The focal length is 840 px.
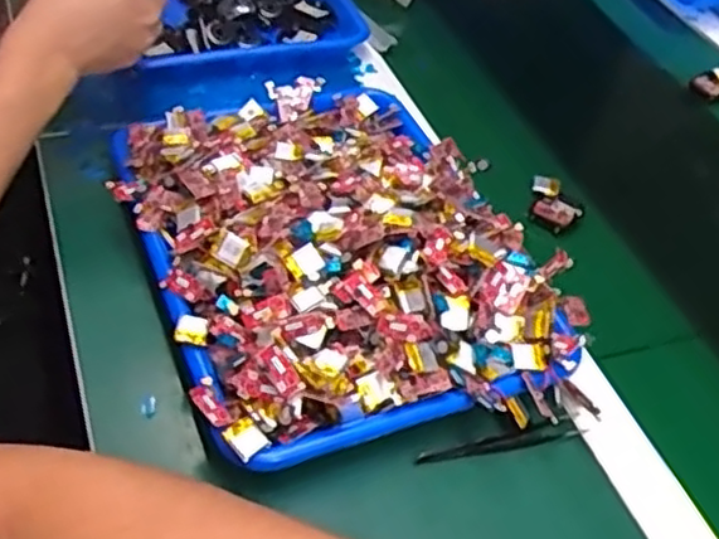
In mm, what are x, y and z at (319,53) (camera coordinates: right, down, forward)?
(-38, -204, 794)

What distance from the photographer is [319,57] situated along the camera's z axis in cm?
79.6

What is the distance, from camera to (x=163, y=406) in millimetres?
528

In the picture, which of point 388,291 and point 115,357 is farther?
point 115,357

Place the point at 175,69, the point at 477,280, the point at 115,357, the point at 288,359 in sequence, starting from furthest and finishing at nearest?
the point at 175,69, the point at 115,357, the point at 477,280, the point at 288,359

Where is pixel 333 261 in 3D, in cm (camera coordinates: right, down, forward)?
(-1.6, -0.5, 52.2)

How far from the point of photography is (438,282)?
528 mm

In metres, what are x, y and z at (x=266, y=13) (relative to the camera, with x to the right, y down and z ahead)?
(-0.092, -0.253, 0.830)

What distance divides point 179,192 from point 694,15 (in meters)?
0.674

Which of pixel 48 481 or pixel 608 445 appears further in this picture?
pixel 608 445

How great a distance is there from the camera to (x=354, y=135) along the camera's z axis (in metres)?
0.686

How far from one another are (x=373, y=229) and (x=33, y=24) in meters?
0.266

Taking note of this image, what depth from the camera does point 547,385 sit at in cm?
52.9

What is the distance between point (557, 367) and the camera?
52.8 centimetres

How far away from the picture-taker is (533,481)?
0.531m

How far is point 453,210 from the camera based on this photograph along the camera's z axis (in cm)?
57.9

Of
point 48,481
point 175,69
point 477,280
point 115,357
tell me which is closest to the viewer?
point 48,481

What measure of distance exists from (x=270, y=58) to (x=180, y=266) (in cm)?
30.6

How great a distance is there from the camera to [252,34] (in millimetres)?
819

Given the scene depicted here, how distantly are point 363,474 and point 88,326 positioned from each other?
24.5 centimetres

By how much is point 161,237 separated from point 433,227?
0.610 feet

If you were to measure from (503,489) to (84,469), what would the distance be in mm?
254

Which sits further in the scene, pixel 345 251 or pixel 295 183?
pixel 295 183
